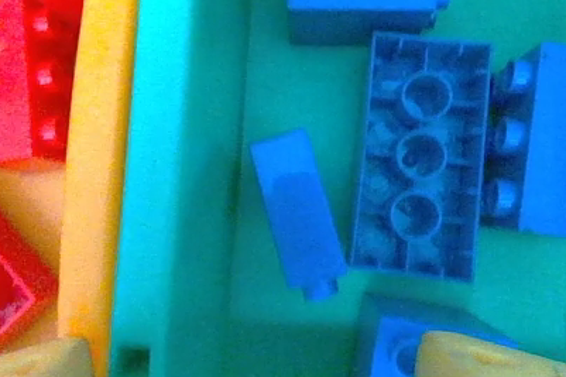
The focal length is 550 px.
[request] Of two statements, 'the blue brick at pixel column 426, row 103 is left of the centre' and 'the blue brick at pixel column 426, row 103 is right of the centre', which is false, the first or the second?
[reply] the first
[request] Suppose the blue brick at pixel column 426, row 103 and the blue lego at pixel column 555, row 95 swapped spots. In the image, which side of the blue brick at pixel column 426, row 103 would the blue lego at pixel column 555, row 95 then be on: right or left?
[reply] left
[request] Someone sees this photo directly on a screen. Which half, left or right, should they look at to find the blue lego at pixel column 555, row 95?
[reply] right
